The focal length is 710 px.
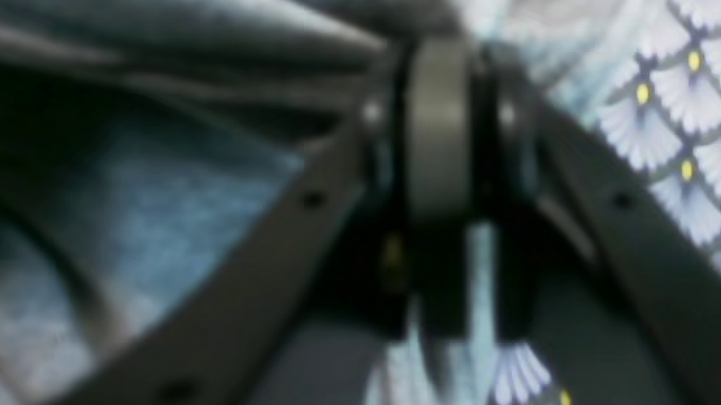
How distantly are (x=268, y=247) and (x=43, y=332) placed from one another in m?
0.092

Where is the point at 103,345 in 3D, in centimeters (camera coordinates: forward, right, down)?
(15.5, -5.0, 2.8)

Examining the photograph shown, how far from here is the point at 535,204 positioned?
0.087 m

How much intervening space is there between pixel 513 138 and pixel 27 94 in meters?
0.108

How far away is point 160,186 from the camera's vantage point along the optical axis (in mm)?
161

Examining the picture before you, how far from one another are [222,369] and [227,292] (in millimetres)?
11

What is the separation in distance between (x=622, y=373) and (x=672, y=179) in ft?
0.551

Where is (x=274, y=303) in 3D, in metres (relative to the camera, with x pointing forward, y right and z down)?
(0.072, -0.008, 0.010)

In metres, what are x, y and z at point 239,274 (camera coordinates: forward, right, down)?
(0.076, -0.012, 0.007)

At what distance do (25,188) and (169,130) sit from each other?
2.9 cm

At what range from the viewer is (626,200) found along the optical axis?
0.081 m

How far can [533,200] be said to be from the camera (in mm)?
88

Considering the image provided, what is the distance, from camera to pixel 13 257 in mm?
156

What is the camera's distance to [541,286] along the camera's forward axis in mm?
91

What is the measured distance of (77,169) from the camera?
0.518ft

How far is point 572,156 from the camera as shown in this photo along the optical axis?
0.287 feet

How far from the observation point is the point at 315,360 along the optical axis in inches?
3.05

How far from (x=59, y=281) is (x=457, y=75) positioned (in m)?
0.098
